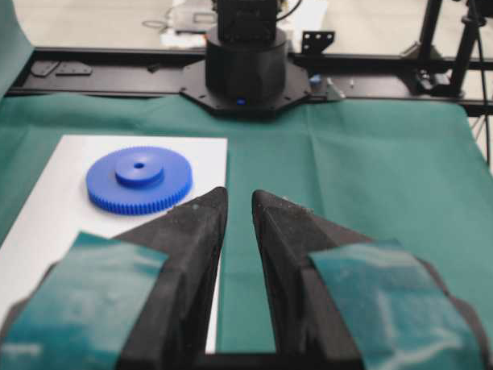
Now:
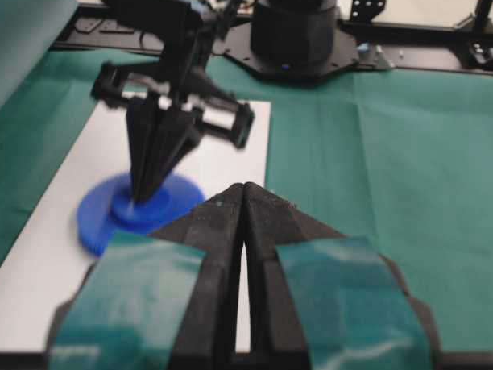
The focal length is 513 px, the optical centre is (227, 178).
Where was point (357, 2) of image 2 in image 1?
[307, 36]
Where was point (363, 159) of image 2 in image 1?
[319, 190]
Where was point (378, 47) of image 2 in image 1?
[328, 79]
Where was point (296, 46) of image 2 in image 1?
[249, 82]
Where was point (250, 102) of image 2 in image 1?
[207, 140]
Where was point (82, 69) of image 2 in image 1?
[39, 114]
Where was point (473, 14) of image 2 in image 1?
[417, 42]
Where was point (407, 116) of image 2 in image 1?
[359, 145]
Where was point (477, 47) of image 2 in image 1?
[423, 73]
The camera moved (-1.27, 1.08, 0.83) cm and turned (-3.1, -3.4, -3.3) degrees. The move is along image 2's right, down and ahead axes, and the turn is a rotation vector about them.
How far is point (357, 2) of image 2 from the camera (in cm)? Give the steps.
Same point in image 1: (307, 36)
Lens distortion: small
With the camera's turn undone = (307, 36) rotated by (3.1, 3.4, 3.3) degrees = (349, 10)
Parallax in x = 349 - 357 = -8 px, too small to triangulate
Depth by eye ≈ 91.0 cm
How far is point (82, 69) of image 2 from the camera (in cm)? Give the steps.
Same point in image 1: (39, 114)
Lens distortion: small
With the camera's turn undone = (39, 114) rotated by (3.1, 3.4, 3.3) degrees = (76, 77)
Parallax in y = 77 - 69 = 8 px, too small to triangulate
Depth by eye ≈ 76.9 cm
